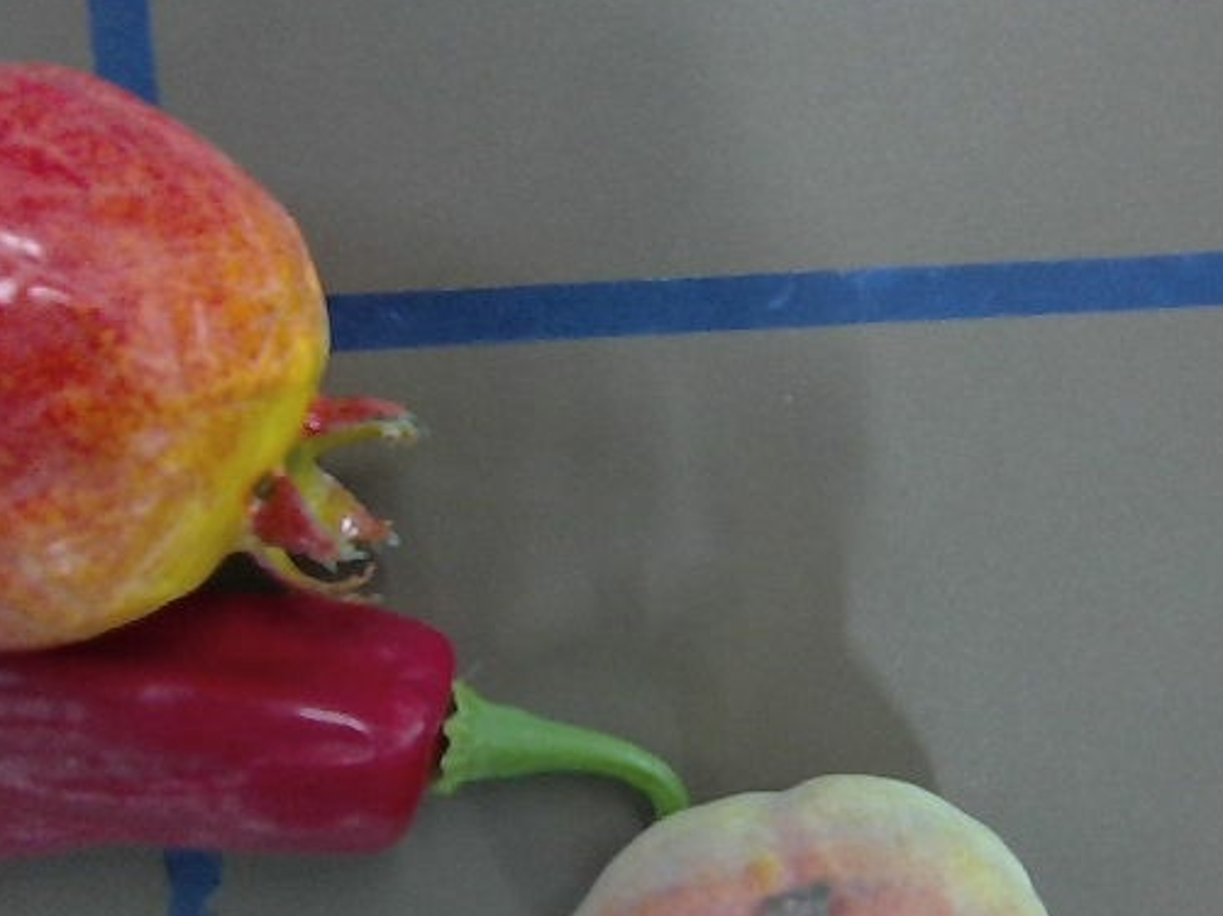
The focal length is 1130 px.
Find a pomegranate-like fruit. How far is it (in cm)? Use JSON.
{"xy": [123, 423], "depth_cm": 13.1}
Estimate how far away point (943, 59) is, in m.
0.201
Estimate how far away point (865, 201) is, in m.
0.202
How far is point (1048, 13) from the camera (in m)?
0.202
